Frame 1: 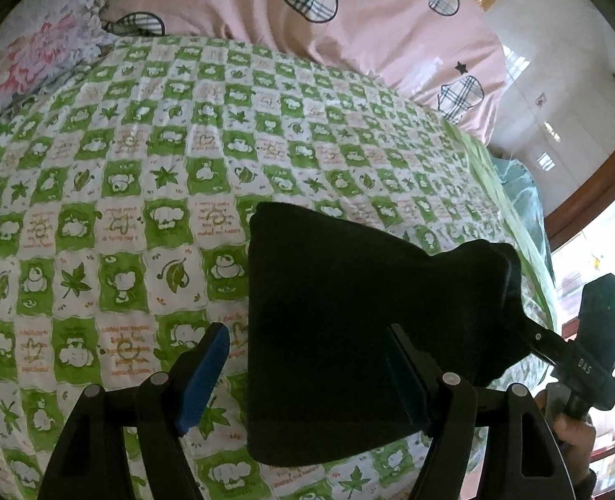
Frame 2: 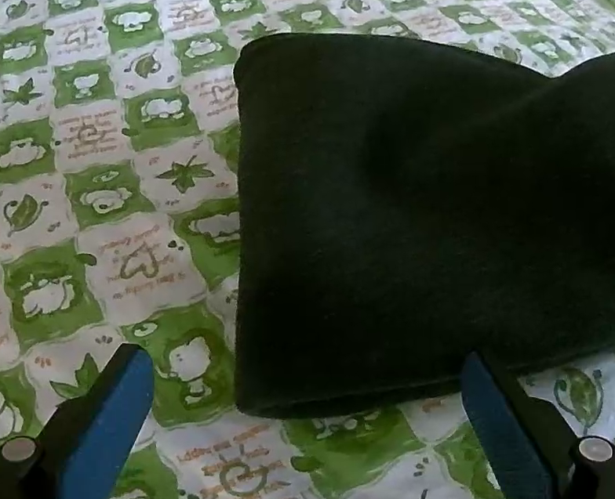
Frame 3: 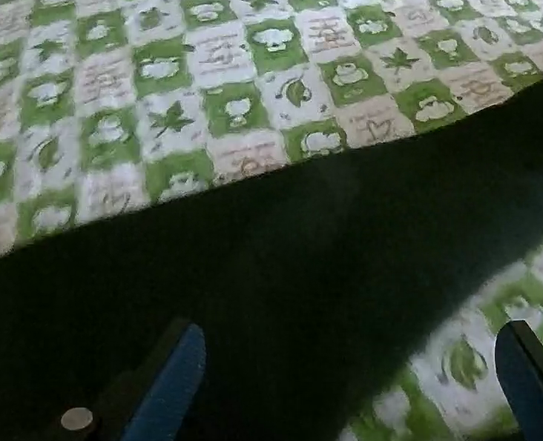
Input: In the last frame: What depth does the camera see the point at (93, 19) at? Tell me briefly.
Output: The camera is 0.296 m from the point at (93, 19).
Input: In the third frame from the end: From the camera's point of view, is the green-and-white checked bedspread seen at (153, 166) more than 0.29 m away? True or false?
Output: false
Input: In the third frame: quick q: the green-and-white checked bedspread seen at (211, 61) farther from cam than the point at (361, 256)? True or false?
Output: true
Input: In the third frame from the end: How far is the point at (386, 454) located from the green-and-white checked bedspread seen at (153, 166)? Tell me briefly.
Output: Roughly 0.317 m.
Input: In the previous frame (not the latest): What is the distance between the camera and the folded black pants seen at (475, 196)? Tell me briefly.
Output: That's 0.147 m.
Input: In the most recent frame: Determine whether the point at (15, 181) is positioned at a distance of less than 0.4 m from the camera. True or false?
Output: true
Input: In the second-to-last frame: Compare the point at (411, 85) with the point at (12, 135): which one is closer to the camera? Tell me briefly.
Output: The point at (411, 85), I think.
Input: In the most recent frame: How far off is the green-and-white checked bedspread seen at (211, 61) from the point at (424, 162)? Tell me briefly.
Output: About 0.153 m apart.
